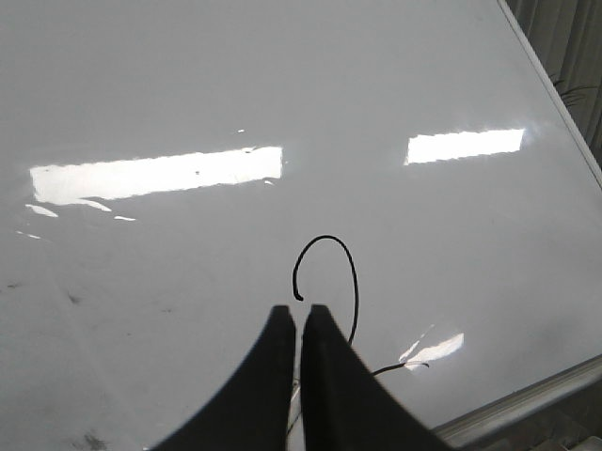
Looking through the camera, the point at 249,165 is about 351 mm away.
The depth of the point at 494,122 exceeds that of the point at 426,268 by 134 mm.
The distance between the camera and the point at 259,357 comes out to 86 mm.
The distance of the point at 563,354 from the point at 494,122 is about 249 mm.
